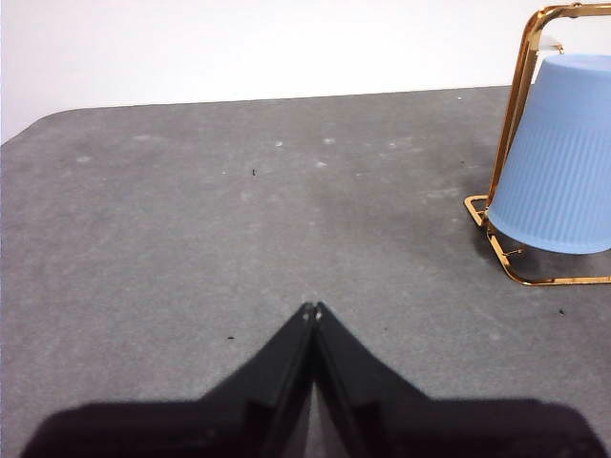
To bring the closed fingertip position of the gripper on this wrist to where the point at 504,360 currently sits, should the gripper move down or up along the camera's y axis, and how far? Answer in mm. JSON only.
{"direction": "down", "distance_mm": 51}

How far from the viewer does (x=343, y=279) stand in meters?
0.325

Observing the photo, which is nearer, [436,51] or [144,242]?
[144,242]

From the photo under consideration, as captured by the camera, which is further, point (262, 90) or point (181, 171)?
point (262, 90)

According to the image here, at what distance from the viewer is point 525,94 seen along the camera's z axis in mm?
297

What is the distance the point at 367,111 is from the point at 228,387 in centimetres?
60.9

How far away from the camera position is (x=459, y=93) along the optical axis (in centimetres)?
70.0

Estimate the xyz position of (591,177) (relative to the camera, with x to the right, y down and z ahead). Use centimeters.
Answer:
(15.9, -3.0, 24.9)

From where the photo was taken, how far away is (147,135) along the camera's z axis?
0.592 metres

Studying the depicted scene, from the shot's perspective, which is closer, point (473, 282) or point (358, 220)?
point (473, 282)

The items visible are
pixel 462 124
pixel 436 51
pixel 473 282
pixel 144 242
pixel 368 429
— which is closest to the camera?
pixel 368 429

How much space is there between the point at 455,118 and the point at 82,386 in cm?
54.2

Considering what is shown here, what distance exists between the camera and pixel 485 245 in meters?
0.354

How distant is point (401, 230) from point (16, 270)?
1.036 feet

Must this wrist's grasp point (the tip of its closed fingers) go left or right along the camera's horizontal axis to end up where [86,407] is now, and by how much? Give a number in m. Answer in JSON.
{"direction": "left", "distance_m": 0.029}

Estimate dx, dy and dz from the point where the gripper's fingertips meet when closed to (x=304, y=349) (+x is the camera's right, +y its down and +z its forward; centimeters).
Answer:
(-0.2, 0.3, -2.6)

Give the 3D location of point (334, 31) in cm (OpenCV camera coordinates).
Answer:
(3.4, -30.6, 67.1)

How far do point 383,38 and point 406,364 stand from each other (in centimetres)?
57.1

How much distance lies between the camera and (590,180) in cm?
25.0

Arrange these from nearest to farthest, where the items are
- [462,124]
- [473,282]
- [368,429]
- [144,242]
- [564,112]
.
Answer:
[368,429] < [564,112] < [473,282] < [144,242] < [462,124]

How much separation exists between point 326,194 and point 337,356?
0.347 metres

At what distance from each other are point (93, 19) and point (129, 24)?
52mm

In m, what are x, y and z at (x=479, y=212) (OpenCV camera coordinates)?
(0.151, -0.016, 0.393)

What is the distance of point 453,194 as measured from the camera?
1.400ft

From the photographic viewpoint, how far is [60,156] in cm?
53.9

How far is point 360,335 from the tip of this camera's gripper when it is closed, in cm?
15.4

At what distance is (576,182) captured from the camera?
0.832 feet
